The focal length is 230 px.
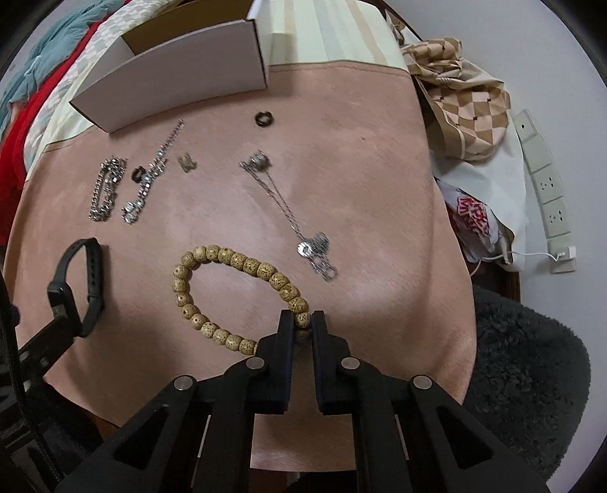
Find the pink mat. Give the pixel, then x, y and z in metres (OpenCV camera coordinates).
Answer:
(379, 171), at (0.053, -0.059, 0.145)

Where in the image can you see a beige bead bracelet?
(235, 262)

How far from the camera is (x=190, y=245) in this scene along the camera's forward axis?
142 millimetres

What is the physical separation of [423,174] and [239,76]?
0.16m

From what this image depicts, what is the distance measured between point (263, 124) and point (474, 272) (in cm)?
65.5

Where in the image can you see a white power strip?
[543,178]

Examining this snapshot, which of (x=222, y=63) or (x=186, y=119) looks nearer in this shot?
(x=222, y=63)

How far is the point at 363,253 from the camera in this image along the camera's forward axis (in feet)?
0.46

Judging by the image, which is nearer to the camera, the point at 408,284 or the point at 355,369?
the point at 355,369

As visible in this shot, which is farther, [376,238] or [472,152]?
[472,152]

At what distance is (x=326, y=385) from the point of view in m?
0.07

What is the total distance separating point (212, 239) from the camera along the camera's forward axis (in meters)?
0.14

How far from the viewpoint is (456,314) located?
0.462 ft

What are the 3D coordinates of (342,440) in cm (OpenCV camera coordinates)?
(2.8, 12.4, 12.1)

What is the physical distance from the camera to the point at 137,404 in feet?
0.42

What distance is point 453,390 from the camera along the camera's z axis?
0.12m

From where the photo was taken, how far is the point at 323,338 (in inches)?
3.82

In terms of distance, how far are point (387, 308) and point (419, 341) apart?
3.5cm

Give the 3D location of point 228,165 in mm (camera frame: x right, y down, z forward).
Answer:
(-50, -64, 149)

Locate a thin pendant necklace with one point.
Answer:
(288, 212)

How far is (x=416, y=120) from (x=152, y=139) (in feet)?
0.74

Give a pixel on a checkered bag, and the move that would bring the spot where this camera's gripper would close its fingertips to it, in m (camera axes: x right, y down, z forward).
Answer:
(463, 99), offset (0.433, -0.461, 0.274)

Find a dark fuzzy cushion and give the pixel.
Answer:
(531, 360)
